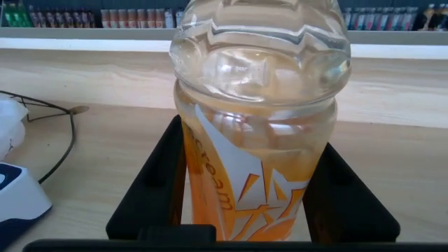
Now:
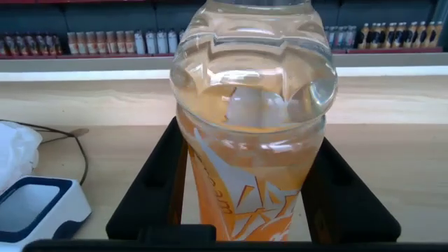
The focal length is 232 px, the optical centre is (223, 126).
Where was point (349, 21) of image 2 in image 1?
[409, 1]
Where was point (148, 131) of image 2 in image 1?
[147, 113]
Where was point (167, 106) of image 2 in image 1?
[168, 86]
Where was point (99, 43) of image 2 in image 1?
[130, 21]
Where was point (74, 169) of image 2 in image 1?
[56, 151]
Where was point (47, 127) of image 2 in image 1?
[47, 102]
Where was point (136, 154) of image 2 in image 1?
[127, 139]
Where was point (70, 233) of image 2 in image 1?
[13, 231]
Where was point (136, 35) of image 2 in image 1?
[166, 13]
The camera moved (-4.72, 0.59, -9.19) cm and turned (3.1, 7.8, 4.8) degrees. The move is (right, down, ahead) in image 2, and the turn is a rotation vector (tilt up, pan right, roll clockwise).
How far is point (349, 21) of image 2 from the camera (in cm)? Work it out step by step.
Same point in image 1: (409, 1)
Lens distortion: small
Without the rotation = (409, 1) rotated by (-3.1, -7.8, -4.8) degrees = (349, 15)
Parallax in y = 15 - 21 = -6 px, too small to triangulate
Depth by eye ≈ 153.7 cm
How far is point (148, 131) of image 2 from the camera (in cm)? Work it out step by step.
Same point in image 1: (147, 113)
Lens distortion: small
Without the rotation = (147, 113) rotated by (-3.1, -7.8, -4.8) degrees = (110, 133)
Parallax in x = 110 - 148 = -38 px
Pixels from centre = 110 - 223 = -113 px
Depth = (focal length · move right - pixels from centre · move ahead) / parallax = (232 · (-4.72) - (-113) · (-9.19)) / (-38) = (-1095.04 - 1038.47) / (-38) = -2133.51 / (-38) = 56.1 cm
